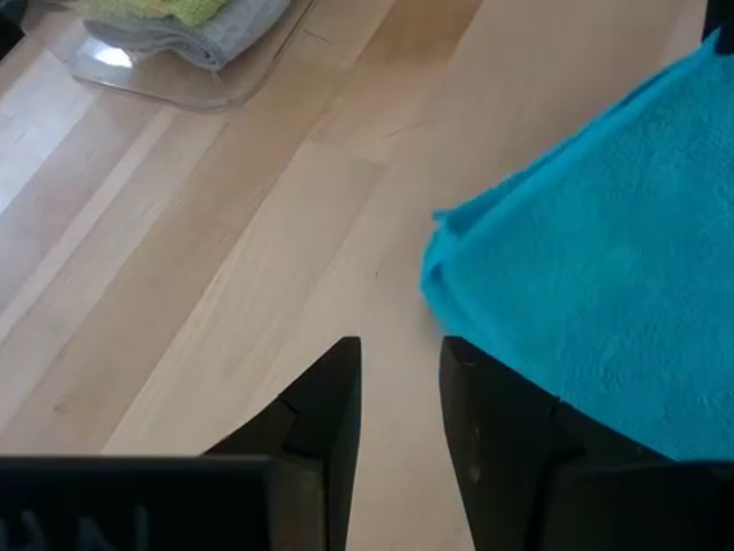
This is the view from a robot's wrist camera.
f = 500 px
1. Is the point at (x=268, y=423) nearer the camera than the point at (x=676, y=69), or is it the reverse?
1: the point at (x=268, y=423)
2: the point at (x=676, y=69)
1
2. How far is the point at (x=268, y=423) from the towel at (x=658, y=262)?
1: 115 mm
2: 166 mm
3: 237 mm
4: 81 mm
2
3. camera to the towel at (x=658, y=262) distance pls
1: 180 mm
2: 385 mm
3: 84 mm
1
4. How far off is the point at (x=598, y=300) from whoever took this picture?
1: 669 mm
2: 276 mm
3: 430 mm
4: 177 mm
4
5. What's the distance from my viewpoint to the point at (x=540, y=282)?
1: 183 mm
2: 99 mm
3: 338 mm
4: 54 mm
1
